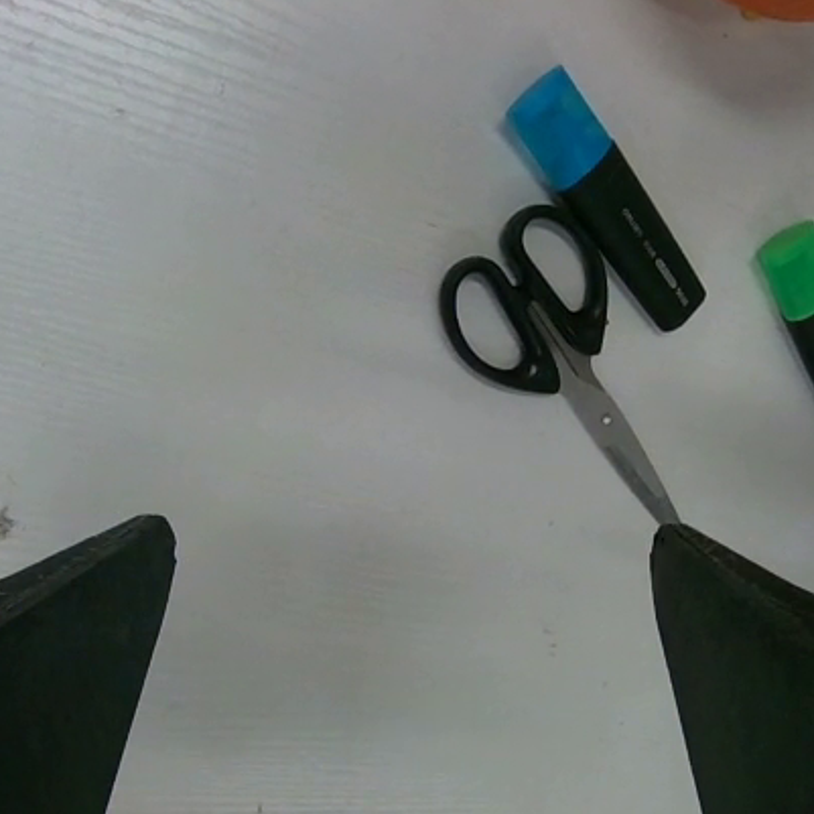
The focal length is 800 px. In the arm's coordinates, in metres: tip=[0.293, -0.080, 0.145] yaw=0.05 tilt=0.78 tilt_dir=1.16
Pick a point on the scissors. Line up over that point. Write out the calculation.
Scissors: pixel (559, 340)
Where the gripper would land: (265, 423)
Gap right in the picture ~ 0.107 m
Gap up in the picture ~ 0.026 m
Picture right, in the arm's axes = (cos(yaw), sin(yaw)) = (cos(0.05), sin(0.05)) = (0.999, 0.050)
Picture up, in the arm's axes = (-sin(yaw), cos(yaw)) = (-0.050, 0.999)
Move = gap right * picture right + gap up * picture up = 0.107 * (0.999, 0.050) + 0.026 * (-0.050, 0.999) = (0.106, 0.031) m
Target = tip + move = (0.293, -0.080) + (0.106, 0.031) = (0.399, -0.049) m
Length of the move = sqrt(0.106**2 + 0.031**2) = 0.110 m
Lined up before moving (within 0.02 m)? 0.110 >= 0.02, so no
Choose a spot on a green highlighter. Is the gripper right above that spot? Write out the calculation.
Green highlighter: pixel (794, 264)
Where the gripper would land: (265, 423)
Gap right in the picture ~ 0.206 m
Gap up in the picture ~ 0.054 m
Picture right, in the arm's axes = (cos(yaw), sin(yaw)) = (cos(0.05), sin(0.05)) = (0.999, 0.050)
Picture up, in the arm's axes = (-sin(yaw), cos(yaw)) = (-0.050, 0.999)
Move = gap right * picture right + gap up * picture up = 0.206 * (0.999, 0.050) + 0.054 * (-0.050, 0.999) = (0.203, 0.064) m
Target = tip + move = (0.293, -0.080) + (0.203, 0.064) = (0.496, -0.016) m
Length of the move = sqrt(0.203**2 + 0.064**2) = 0.213 m
Lined up (within 0.02 m)? 0.213 >= 0.02, so no
